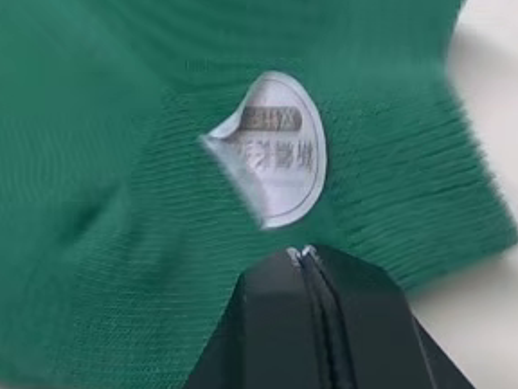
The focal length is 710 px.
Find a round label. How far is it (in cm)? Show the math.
Pixel: (274, 148)
Endpoints: (232, 181), (321, 119)
Apparent size = sqrt((321 - 232)^2 + (181 - 119)^2) = 108 px
Physical size ≈ 1.7 cm
Distance = focal length * physical size / apparent size = 710 * 1.7 / 108 = 11.2 cm
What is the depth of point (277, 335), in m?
0.069
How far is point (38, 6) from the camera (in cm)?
13.5
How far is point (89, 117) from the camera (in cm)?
12.1
